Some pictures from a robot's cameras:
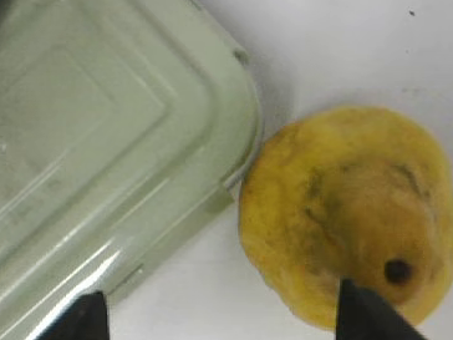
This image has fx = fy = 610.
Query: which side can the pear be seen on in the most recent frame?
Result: right
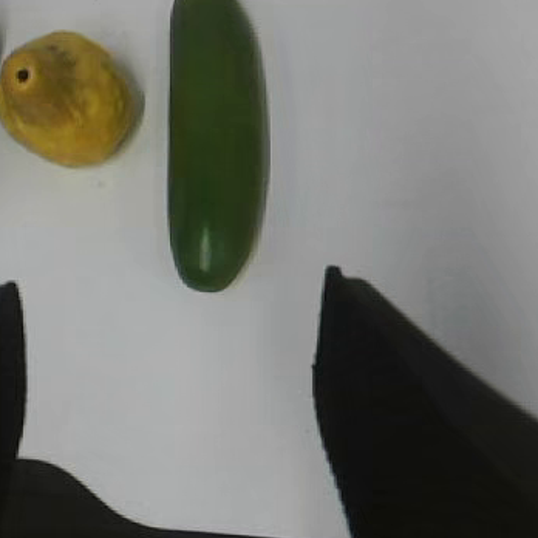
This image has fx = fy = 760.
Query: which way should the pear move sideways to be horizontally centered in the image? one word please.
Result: right
